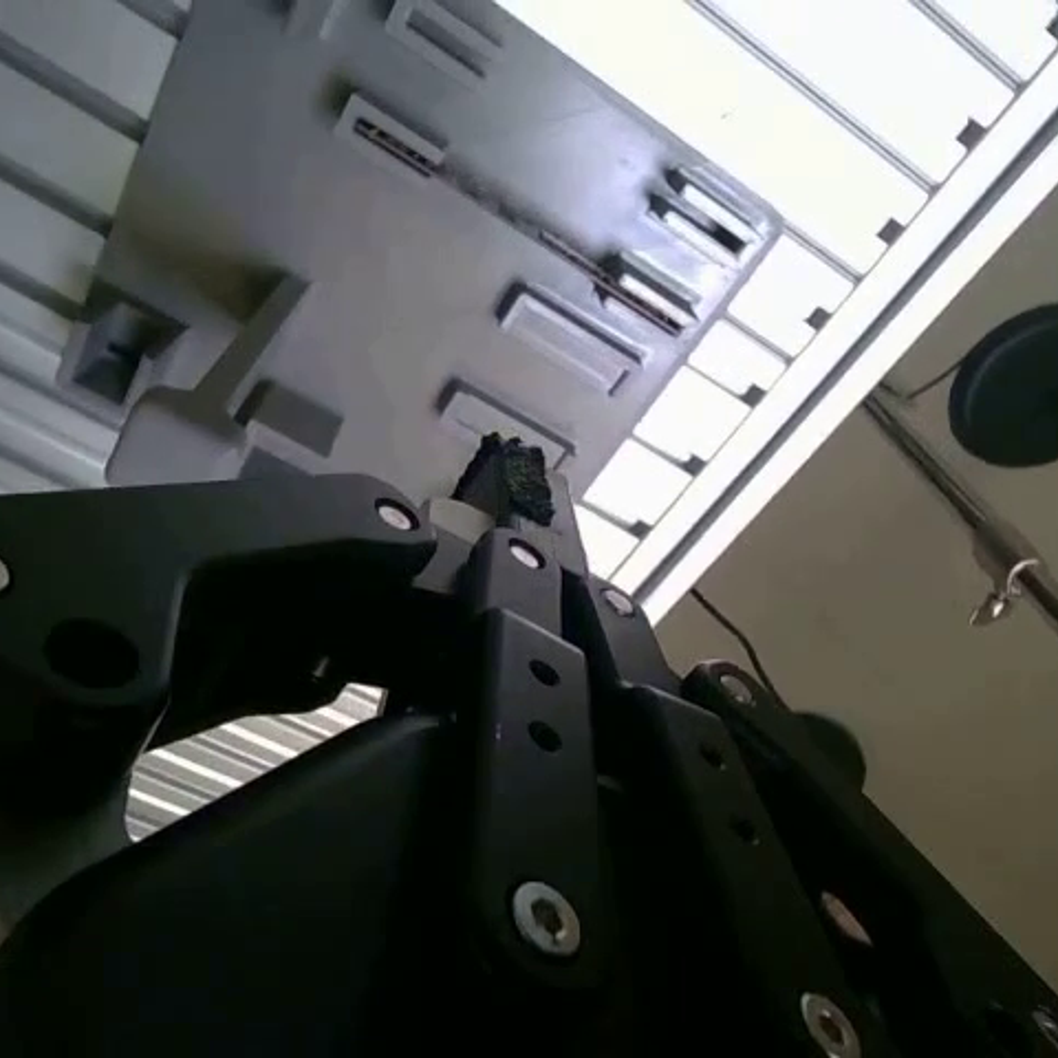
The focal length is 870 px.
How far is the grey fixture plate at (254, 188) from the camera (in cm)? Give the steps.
Real size: about 21.4 cm
Edge pixels: (160, 102), (662, 384)
Size in the image = sqrt((662 - 160)^2 + (384 - 102)^2) = 576 px
Depth = focal length * real size / size in the image = 870 * 21.4 / 576 = 32.3 cm
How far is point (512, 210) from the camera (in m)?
0.321
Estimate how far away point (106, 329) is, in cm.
33.0
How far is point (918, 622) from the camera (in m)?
1.420
